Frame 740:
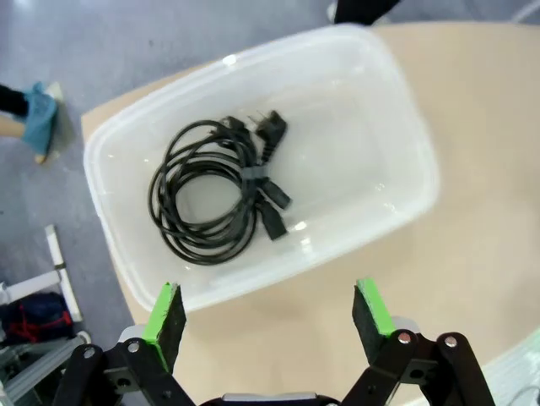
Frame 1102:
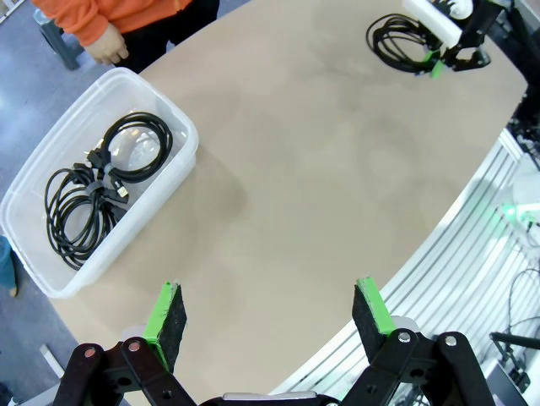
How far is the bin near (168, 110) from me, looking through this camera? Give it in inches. about 16 in
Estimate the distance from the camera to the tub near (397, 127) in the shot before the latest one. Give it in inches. about 12 in
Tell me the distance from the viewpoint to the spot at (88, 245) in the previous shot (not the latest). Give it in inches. about 51 in
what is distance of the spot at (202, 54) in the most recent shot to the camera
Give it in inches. about 21 in
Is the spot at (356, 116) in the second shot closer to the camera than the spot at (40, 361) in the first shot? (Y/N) Y
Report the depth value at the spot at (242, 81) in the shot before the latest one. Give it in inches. about 12 in
